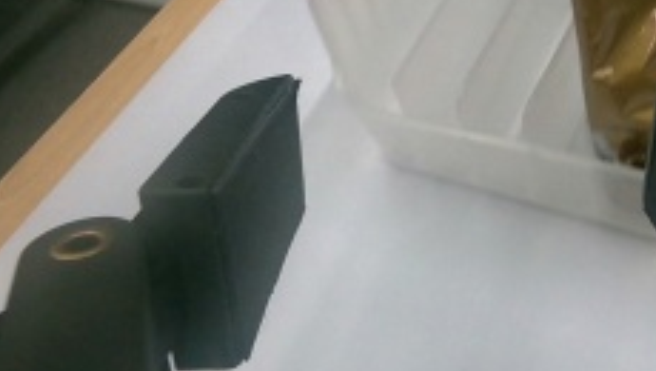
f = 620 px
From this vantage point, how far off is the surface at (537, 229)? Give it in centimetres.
24.2 centimetres
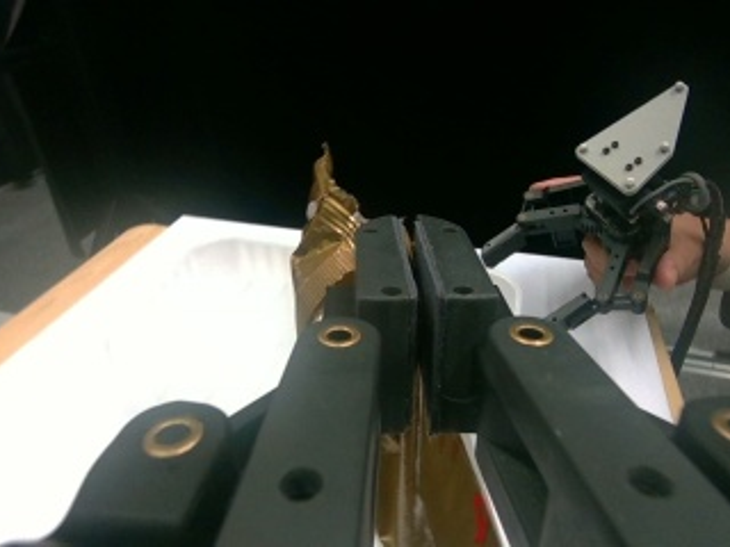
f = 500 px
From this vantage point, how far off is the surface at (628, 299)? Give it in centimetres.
34.1 centimetres
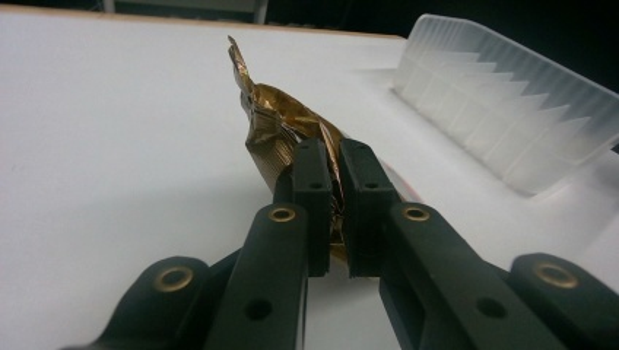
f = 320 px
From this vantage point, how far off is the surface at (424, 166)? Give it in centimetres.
30.7 centimetres
